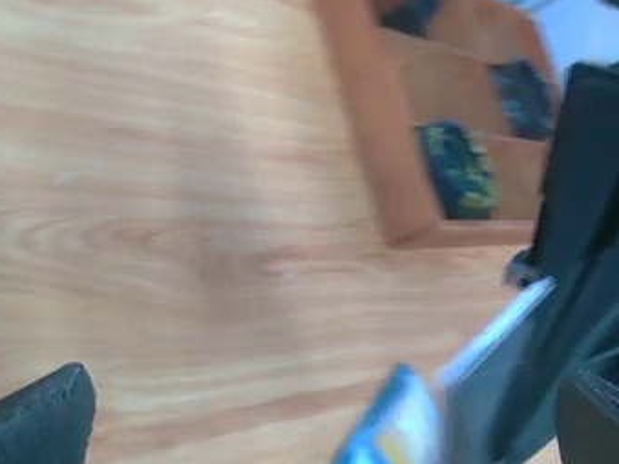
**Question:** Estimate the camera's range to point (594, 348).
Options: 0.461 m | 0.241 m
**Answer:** 0.241 m

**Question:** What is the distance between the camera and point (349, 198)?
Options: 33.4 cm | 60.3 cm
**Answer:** 60.3 cm

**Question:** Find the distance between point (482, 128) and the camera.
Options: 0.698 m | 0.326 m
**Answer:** 0.698 m

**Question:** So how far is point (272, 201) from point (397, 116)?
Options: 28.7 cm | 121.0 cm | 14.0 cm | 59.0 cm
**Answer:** 14.0 cm

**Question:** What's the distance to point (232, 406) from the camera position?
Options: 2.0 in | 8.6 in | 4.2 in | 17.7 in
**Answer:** 17.7 in

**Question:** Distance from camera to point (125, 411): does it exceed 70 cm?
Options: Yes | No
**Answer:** No

